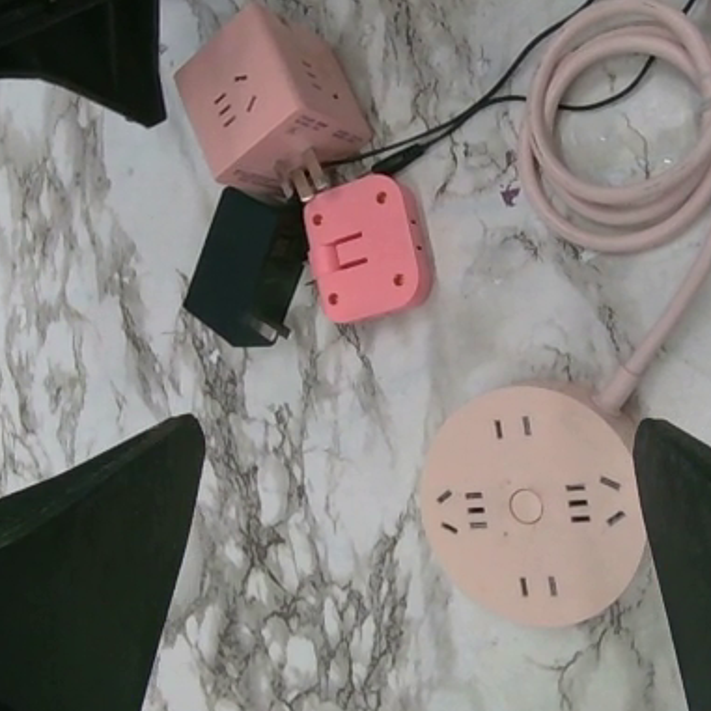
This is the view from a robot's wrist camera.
**Which way does the pink square adapter located at [264, 88] have to go in the picture to reach the black adapter located at [243, 288]? Up or down?**
down

**Is the gripper horizontally offset to the right of the black adapter located at [243, 288]? Yes or no?**
yes

**In the camera view, which horizontal direction from the pink square adapter located at [264, 88] is the gripper in?**
right

